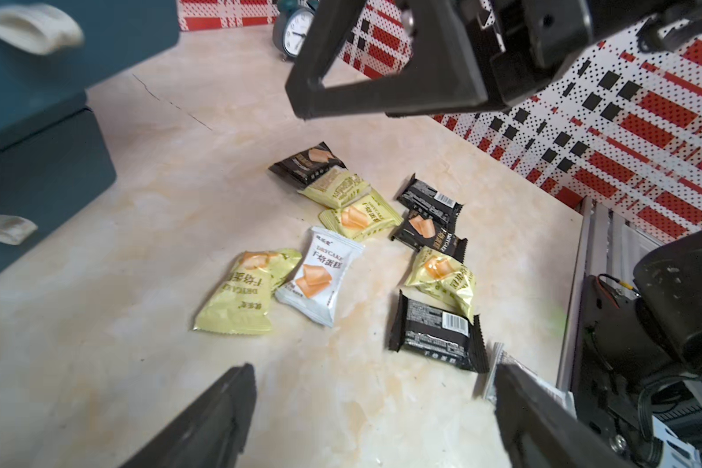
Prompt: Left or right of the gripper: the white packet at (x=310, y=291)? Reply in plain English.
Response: Confirmed: left.

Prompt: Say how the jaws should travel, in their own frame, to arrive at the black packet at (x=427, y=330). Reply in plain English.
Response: Measured from the fingertips in the tool frame, the black packet at (x=427, y=330) lies 4.9 cm right, 11.7 cm down and 12.8 cm forward.

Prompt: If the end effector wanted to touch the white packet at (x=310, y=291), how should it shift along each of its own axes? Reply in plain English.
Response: Shift 5.2 cm left, 8.1 cm down and 13.3 cm forward.

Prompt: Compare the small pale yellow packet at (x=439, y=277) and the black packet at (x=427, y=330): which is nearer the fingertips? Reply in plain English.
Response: That's the black packet.

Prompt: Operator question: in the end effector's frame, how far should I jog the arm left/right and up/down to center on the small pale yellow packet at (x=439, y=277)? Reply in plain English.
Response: Move 6.7 cm right and 9.7 cm down.

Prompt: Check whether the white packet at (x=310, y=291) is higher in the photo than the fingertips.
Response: Yes.

